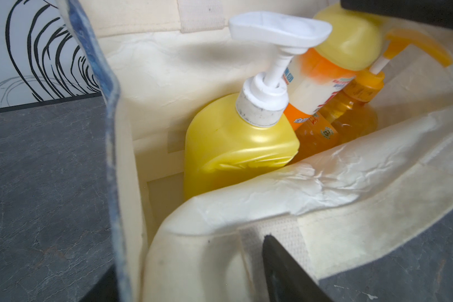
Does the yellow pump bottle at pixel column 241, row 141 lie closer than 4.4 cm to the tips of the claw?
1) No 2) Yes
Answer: 1
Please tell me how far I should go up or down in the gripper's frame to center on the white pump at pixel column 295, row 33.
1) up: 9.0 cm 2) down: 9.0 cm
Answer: 1
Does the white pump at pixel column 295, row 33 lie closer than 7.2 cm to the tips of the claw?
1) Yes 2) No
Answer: 2
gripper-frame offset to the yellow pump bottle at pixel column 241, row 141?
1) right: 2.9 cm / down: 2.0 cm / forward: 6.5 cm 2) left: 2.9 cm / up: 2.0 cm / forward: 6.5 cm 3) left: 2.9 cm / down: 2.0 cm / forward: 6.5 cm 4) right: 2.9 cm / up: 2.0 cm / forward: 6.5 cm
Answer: 4
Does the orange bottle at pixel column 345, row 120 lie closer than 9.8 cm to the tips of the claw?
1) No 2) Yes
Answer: 1
